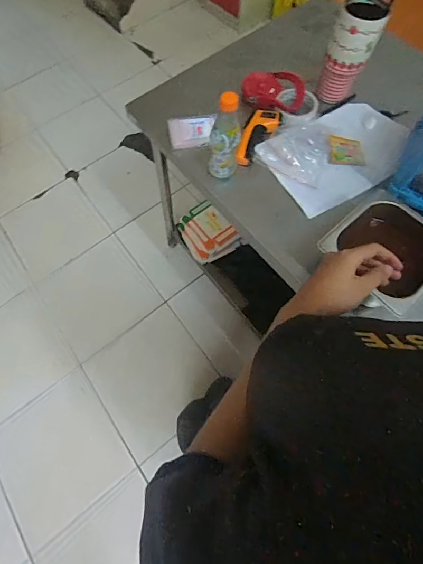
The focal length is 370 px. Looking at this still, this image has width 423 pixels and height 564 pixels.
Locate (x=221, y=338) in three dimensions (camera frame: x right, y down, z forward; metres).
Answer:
(0.030, 0.222, 1.628)

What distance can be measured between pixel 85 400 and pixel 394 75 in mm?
1482

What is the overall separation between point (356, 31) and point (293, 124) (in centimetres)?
21.1

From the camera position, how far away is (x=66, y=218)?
165.9cm

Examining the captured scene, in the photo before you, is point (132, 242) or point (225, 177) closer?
point (225, 177)

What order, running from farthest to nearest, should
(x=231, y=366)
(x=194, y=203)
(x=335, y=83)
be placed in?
(x=231, y=366) → (x=194, y=203) → (x=335, y=83)

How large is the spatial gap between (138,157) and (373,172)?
1300 millimetres

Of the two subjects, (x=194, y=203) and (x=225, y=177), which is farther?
(x=194, y=203)

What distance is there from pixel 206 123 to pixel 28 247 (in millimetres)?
1163

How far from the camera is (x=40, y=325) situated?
159.6cm

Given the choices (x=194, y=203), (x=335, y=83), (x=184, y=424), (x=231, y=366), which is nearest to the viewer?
(x=335, y=83)

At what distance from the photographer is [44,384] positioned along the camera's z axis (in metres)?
1.532

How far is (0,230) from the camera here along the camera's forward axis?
1.614 m

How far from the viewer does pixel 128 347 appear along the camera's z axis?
62.51 inches

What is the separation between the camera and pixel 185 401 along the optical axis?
1.549m

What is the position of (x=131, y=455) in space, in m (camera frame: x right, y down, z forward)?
(-0.302, 0.615, 1.454)

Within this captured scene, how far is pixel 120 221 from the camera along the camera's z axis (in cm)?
174.7

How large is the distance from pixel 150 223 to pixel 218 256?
50.7 centimetres

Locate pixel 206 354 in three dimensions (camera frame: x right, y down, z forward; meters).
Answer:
(-0.030, 0.283, 1.609)

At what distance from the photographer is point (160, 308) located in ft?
5.273

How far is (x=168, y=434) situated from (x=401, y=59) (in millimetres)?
1398

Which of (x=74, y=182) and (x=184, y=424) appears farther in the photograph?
(x=74, y=182)

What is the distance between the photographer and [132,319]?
67.22 inches
